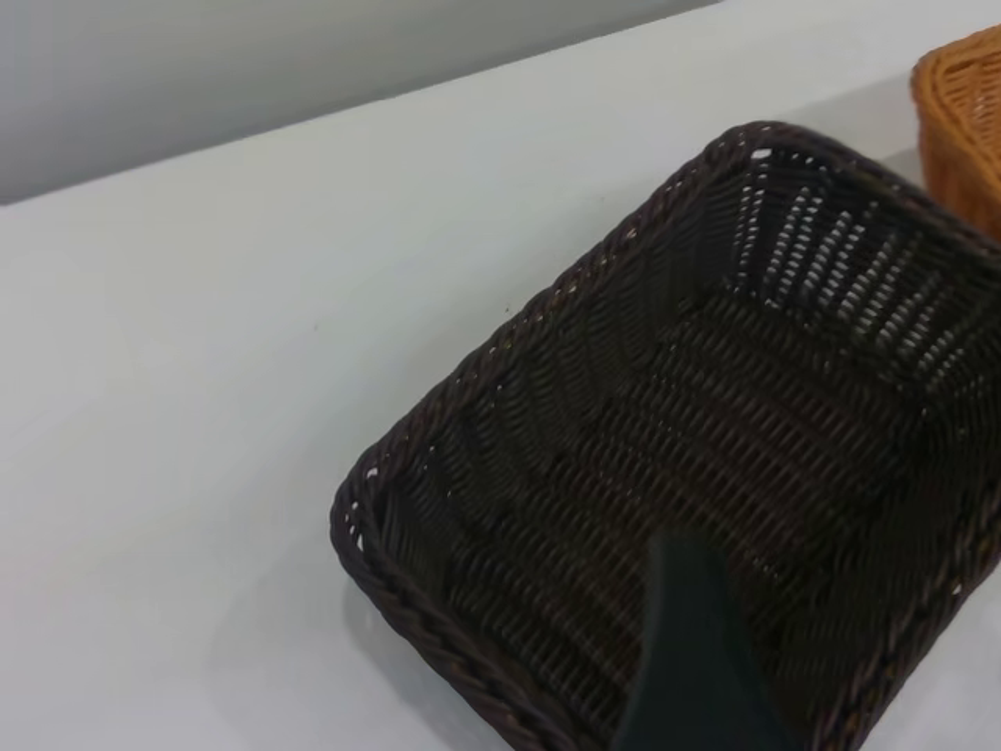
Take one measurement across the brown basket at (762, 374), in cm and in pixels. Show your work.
Real size ≈ 20.8 cm
Opposite edges: (552, 286), (914, 667)
Size in the image = √((914 − 552)² + (667 − 286)²) = 526 px
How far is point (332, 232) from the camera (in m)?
0.57
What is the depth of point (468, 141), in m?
0.62
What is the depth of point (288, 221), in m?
0.58
